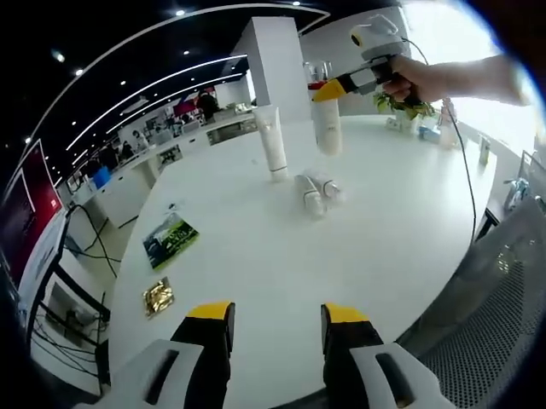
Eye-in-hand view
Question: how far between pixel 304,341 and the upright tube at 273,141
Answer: 37 centimeters

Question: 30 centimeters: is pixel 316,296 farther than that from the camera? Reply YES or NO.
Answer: NO

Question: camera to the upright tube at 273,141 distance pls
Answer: 36 centimeters

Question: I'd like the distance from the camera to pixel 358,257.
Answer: 23 centimeters

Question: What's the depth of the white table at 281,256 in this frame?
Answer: 26 centimeters

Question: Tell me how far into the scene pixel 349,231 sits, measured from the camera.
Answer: 27 centimeters

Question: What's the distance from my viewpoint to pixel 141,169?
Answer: 208 centimeters

